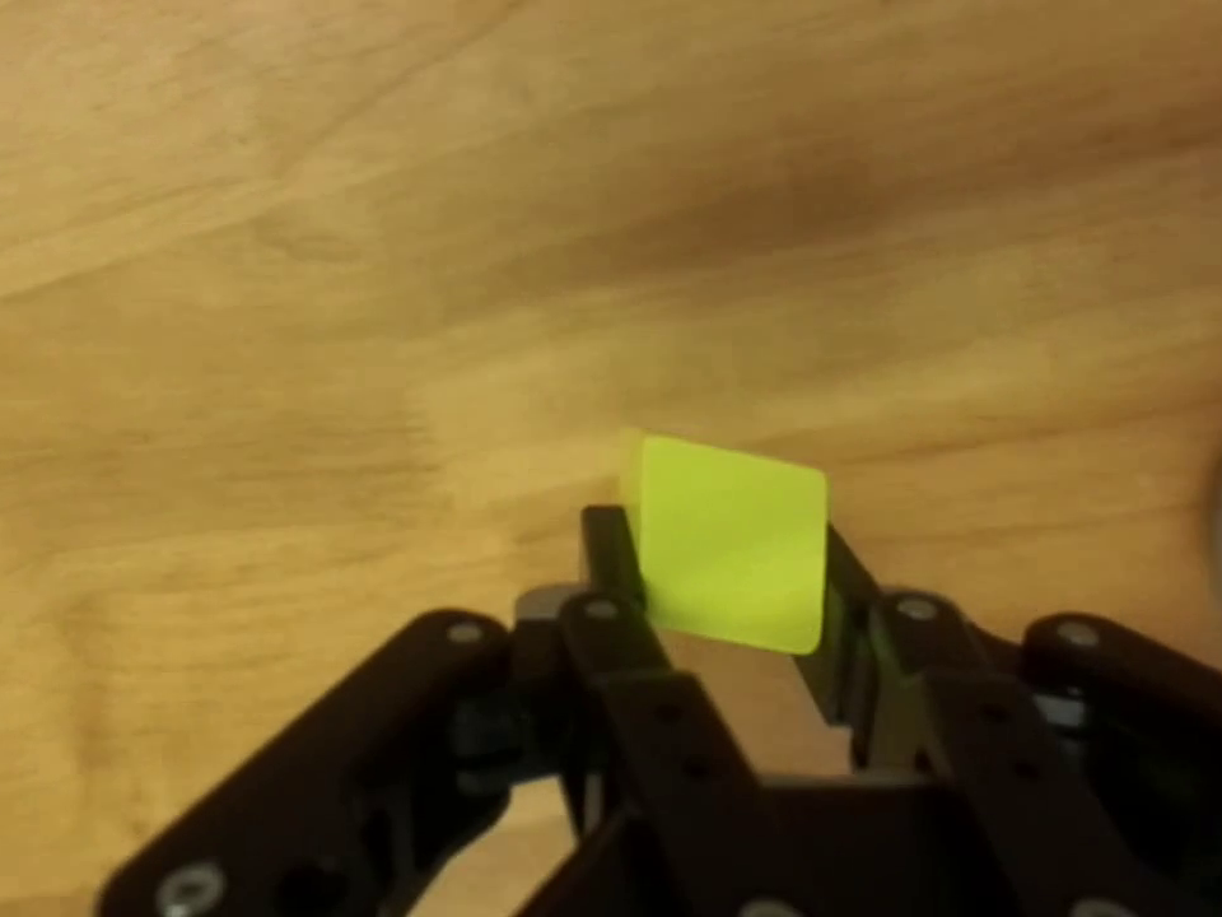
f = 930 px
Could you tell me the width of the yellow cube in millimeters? 31 millimetres
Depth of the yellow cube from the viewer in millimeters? 146 millimetres
